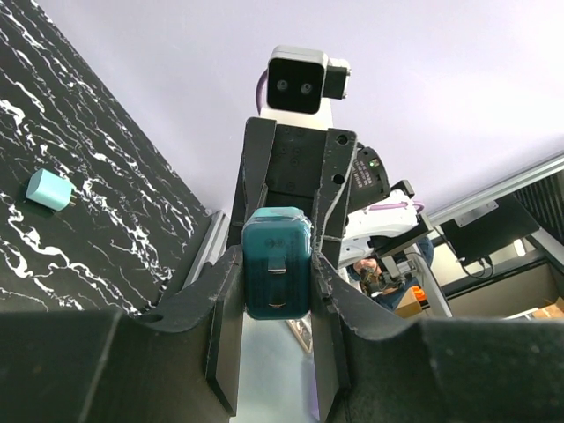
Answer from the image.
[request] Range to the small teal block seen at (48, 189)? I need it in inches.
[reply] 17.6 inches
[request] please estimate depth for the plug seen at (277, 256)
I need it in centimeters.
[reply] 13.0 centimeters
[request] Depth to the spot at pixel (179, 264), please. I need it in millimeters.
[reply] 659 millimeters
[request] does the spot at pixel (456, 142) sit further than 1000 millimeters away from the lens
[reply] no
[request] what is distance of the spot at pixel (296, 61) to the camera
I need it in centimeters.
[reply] 24.1 centimeters
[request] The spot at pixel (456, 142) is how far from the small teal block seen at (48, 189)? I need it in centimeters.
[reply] 81.6 centimeters
